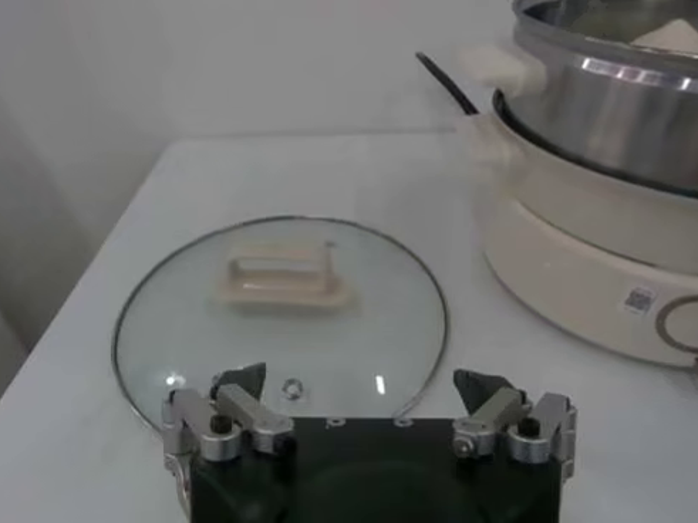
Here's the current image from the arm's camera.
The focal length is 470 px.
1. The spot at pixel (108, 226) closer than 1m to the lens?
Yes.
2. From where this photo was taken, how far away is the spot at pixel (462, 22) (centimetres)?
59.9cm.
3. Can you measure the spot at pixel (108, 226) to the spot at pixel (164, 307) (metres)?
0.440m.
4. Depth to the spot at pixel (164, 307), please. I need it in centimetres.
41.1cm.
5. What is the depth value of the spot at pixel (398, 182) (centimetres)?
57.9cm.
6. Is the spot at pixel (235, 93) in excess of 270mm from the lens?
Yes.
